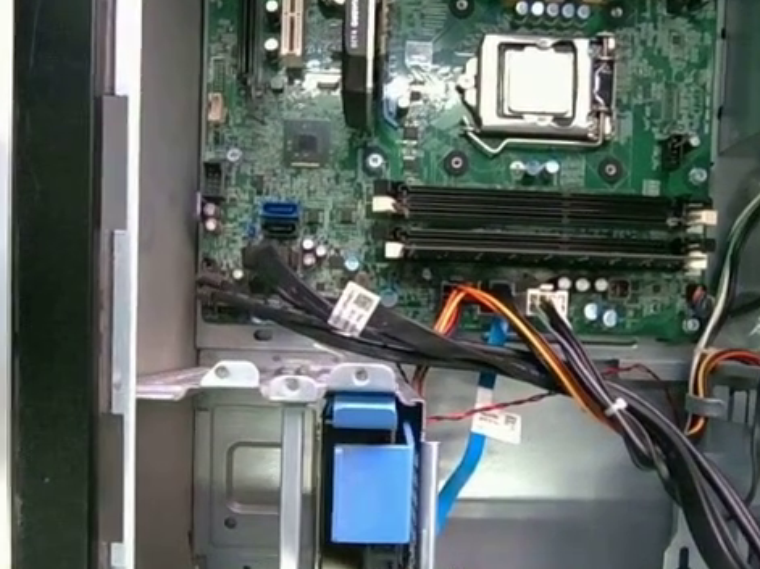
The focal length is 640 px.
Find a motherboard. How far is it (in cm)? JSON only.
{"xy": [421, 131], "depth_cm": 30.2}
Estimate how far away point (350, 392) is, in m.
0.170
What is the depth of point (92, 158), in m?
0.146
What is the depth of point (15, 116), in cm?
14.4
